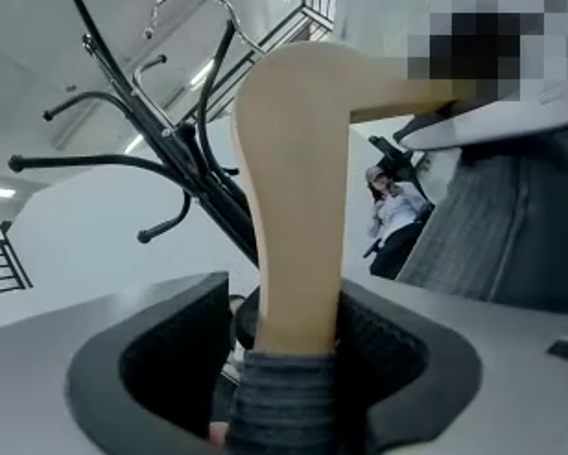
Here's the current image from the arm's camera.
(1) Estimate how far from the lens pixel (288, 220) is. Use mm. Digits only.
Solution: 99
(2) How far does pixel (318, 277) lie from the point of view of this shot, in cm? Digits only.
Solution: 9.8
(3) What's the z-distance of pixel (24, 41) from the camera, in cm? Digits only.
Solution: 250.2
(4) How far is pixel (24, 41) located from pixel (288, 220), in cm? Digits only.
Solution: 518.7
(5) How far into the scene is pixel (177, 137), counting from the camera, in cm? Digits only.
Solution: 36.1
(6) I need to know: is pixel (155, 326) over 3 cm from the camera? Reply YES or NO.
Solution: YES.
